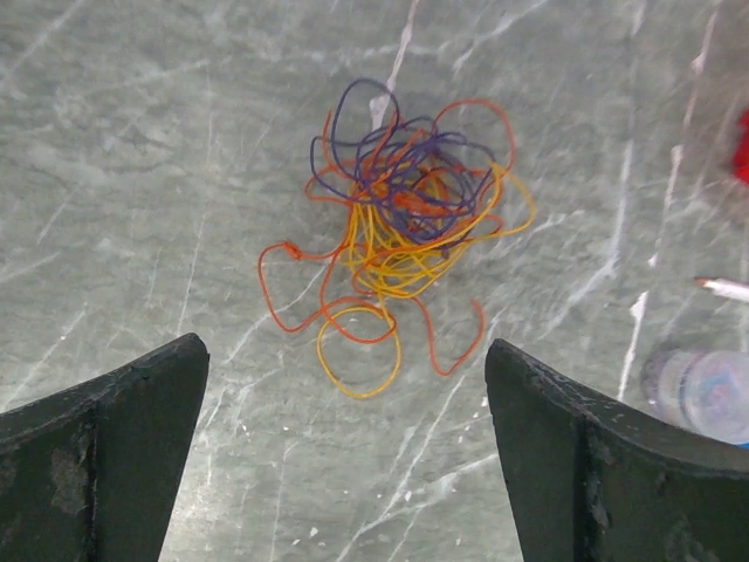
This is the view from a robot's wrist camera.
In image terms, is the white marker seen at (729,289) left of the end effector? No
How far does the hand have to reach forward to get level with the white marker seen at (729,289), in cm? Something like 15.4 cm.
